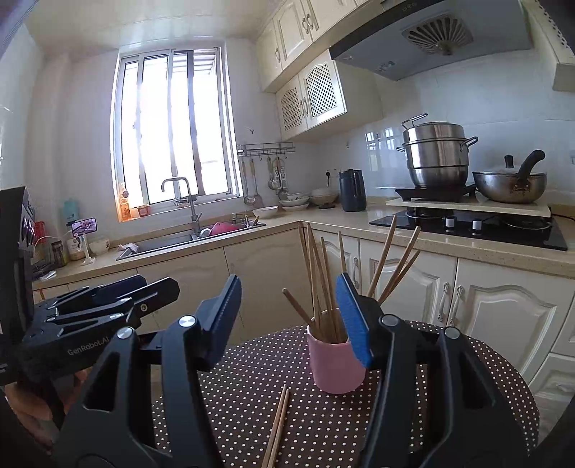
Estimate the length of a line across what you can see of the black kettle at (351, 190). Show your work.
Physical size ≈ 13.7 cm
Edge pixels: (340, 191), (365, 189)
Size in the image = sqrt((365 - 340)^2 + (191 - 189)^2) = 25 px
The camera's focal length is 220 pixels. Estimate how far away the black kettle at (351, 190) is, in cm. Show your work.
Depth = focal length * physical size / size in the image = 220 * 13.7 / 25 = 120.6 cm
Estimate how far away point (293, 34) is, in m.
1.013
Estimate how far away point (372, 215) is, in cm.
97.5
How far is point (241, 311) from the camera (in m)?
1.029
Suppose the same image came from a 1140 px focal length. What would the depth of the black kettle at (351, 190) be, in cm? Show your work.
Depth = focal length * physical size / size in the image = 1140 * 13.7 / 25 = 624.7 cm
